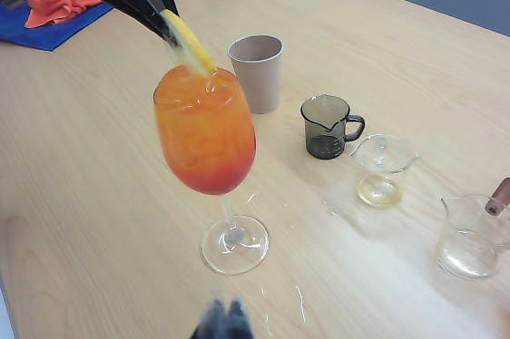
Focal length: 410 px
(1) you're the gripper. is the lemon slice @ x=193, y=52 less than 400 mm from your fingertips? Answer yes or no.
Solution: Yes.
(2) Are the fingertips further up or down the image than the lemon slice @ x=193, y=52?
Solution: Down.
